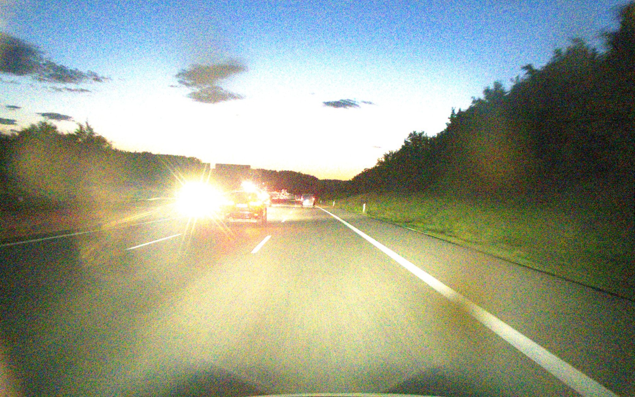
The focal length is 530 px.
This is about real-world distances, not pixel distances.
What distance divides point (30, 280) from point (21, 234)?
396 inches

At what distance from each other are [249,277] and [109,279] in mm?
2510

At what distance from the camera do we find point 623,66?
55.9 ft

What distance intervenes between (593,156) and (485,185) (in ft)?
42.1

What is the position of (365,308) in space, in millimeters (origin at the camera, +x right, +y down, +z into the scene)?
(605, 1515, 7527)

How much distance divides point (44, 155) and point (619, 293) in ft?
239

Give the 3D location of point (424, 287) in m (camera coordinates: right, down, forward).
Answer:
(1.78, 1.53, 9.29)

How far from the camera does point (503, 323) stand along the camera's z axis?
6.69 meters

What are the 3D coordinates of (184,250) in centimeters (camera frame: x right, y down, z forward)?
(-381, 146, 1471)

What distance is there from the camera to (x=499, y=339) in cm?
590

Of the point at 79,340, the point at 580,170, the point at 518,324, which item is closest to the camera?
the point at 79,340

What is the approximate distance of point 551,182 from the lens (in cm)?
2769

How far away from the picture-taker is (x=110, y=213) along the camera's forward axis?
26.9m

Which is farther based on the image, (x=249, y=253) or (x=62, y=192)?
(x=62, y=192)

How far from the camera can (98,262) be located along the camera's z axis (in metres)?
12.0

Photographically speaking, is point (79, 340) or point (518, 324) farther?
point (518, 324)

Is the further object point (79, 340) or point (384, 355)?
point (79, 340)

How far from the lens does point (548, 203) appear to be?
24.0 metres

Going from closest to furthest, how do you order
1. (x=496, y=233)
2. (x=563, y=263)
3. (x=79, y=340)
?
1. (x=79, y=340)
2. (x=563, y=263)
3. (x=496, y=233)

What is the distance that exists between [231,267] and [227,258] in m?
1.85

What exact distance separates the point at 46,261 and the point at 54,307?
5.46m

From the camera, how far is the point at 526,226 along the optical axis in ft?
66.5

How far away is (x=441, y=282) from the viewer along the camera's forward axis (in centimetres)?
989
